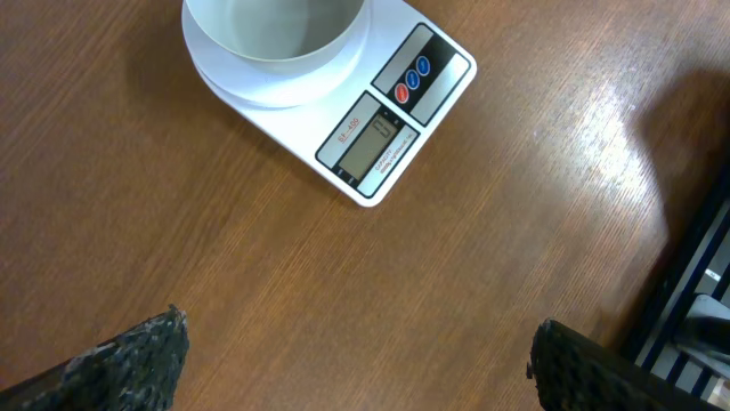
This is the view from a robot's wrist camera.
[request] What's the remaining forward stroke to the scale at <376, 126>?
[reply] approximately 219 mm
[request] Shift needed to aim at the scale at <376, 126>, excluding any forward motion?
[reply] 9 mm right, 0 mm up
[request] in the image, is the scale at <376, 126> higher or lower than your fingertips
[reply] higher
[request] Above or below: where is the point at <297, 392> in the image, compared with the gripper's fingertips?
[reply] below
